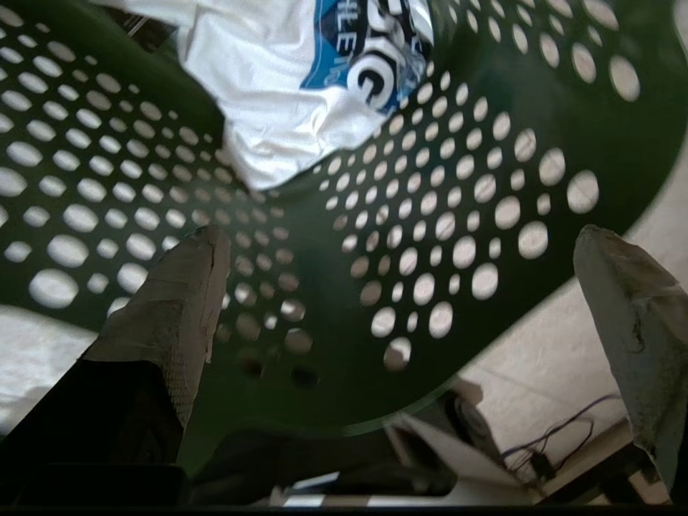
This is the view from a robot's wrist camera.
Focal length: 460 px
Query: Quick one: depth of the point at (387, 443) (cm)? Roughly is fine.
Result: 61 cm.
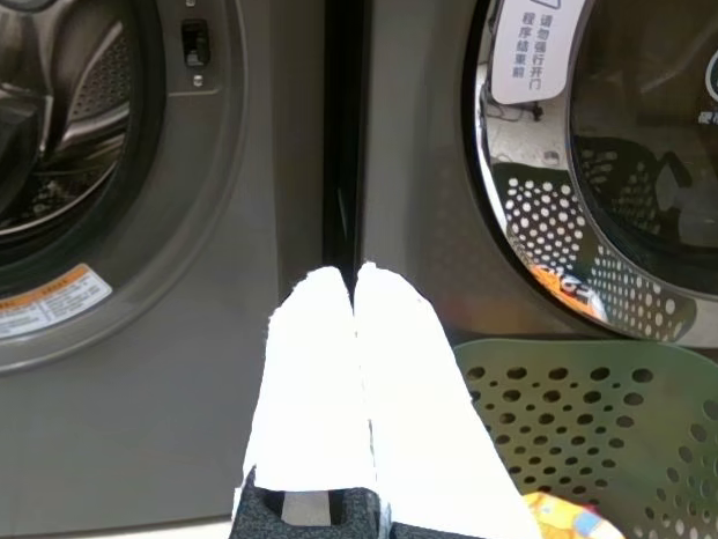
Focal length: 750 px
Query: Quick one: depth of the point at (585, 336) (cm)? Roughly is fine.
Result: 72 cm.
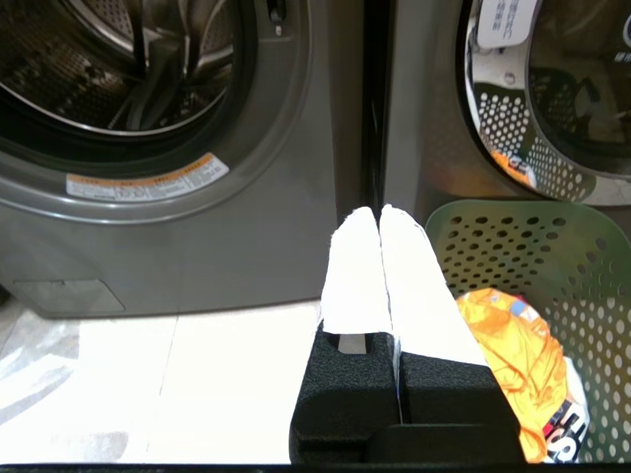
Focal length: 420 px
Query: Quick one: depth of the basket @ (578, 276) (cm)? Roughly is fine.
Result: 66 cm.
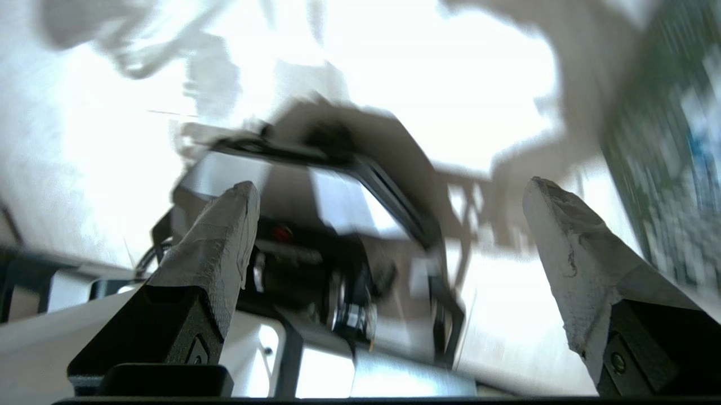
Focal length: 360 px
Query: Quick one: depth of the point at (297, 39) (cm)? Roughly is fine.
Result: 69 cm.
